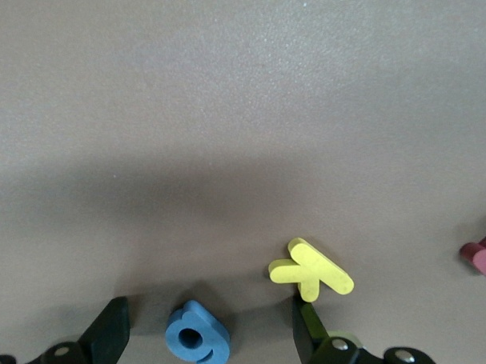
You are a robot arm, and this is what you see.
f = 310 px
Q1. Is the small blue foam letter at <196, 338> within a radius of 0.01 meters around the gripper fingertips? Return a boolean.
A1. false

